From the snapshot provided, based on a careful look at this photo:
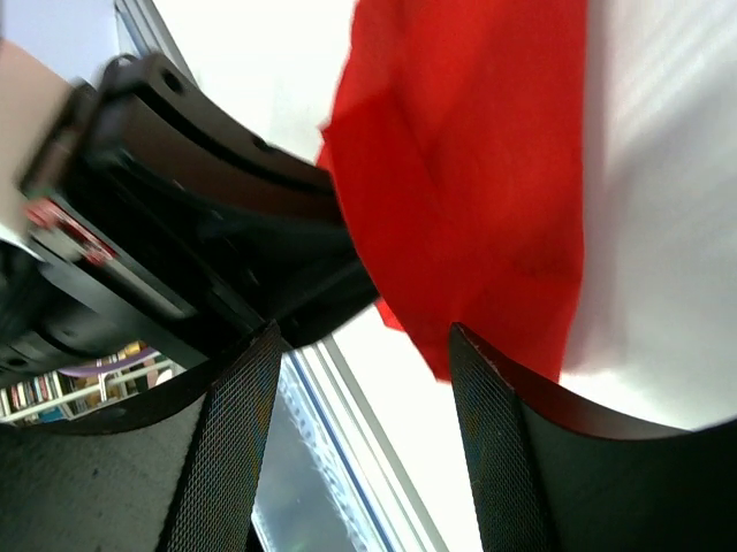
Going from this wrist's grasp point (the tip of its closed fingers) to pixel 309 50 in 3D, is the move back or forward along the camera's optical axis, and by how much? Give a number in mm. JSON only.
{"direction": "forward", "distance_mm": 84}

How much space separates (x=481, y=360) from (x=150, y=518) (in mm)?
73

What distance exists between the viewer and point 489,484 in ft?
0.32

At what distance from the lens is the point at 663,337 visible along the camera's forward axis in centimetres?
12.8

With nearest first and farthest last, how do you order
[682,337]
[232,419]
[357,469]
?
[232,419] → [682,337] → [357,469]

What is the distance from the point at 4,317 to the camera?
0.14 m

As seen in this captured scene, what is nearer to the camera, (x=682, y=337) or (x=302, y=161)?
(x=682, y=337)

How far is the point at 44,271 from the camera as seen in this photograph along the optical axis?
0.11 m

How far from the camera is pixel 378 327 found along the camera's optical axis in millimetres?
253

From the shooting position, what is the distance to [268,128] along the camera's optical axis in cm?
29.7

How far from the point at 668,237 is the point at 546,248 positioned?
3.4 centimetres

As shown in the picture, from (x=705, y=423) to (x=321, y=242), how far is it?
0.12 meters

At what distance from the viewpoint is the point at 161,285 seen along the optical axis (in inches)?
4.72

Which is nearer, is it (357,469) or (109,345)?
(109,345)

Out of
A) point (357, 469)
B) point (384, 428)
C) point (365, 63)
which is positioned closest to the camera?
point (365, 63)

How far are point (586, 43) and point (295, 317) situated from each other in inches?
5.04

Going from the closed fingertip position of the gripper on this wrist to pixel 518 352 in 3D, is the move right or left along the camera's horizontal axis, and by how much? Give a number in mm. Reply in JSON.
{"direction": "right", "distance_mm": 53}

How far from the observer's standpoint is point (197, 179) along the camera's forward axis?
11.6 centimetres

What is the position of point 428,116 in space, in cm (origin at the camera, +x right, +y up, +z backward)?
(2.1, 5.6, -15.7)

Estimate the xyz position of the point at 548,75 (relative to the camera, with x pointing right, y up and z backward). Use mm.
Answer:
(51, 57, -128)

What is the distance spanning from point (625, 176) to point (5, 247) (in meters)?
0.18

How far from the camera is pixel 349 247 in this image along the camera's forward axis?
6.06 inches

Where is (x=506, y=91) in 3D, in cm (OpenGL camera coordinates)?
(4.2, 5.6, -13.7)

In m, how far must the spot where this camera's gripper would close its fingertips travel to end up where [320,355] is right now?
0.19

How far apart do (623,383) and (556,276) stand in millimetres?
40

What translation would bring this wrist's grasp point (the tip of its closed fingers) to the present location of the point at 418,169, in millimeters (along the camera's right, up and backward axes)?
(20, 55, -9)
